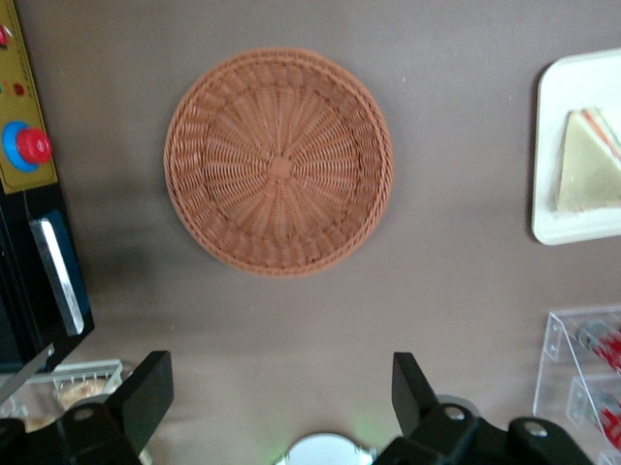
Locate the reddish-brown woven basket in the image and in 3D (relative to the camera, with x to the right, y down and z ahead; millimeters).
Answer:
(278,162), at (-47, -103, 514)

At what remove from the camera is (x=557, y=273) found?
23.93 inches

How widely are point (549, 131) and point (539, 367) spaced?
0.415 m

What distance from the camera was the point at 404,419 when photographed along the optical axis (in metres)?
0.128

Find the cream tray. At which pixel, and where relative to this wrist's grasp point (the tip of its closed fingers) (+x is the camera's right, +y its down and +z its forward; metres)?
[553,145], offset (0.355, -0.184, 0.370)

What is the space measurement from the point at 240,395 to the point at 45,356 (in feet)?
1.043

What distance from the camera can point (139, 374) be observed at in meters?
0.128

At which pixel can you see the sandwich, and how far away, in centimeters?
(587, 160), 54.2 centimeters

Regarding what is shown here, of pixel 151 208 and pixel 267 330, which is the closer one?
pixel 151 208

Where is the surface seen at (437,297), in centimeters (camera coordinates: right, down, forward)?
(20.3, 9.9, 61.5)

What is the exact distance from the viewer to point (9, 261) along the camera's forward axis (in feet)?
1.365

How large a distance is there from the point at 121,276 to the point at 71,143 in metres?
0.204

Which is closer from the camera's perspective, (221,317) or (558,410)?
(221,317)

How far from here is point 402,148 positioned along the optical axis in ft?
1.746

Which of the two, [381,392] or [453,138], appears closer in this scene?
[453,138]

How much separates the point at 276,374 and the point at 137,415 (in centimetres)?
56.5

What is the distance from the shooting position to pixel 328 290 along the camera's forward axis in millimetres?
602

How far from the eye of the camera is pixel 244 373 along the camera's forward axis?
65.1 centimetres

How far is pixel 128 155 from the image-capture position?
1.709 ft

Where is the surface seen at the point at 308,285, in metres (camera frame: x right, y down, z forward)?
(-0.008, 0.076, 0.598)
